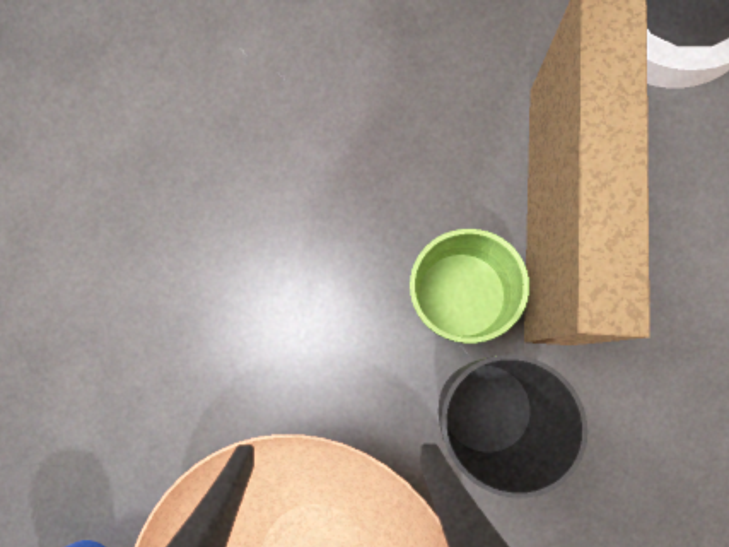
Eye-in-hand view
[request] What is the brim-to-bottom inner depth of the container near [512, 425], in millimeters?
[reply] 69
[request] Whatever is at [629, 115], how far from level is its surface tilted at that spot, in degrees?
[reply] 0
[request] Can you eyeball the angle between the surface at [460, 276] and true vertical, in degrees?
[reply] 90
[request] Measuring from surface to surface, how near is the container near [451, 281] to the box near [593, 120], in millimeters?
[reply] 8
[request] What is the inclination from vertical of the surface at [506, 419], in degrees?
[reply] 90
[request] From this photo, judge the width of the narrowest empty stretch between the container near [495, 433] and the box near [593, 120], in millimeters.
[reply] 16
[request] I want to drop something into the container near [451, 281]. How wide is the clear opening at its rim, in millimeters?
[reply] 57
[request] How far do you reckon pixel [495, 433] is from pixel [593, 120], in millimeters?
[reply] 168
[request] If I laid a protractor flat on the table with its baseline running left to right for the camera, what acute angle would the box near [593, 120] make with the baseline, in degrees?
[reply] 86
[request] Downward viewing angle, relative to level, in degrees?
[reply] 77
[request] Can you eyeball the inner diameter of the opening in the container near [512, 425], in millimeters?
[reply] 56
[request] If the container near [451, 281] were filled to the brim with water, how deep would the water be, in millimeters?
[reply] 36
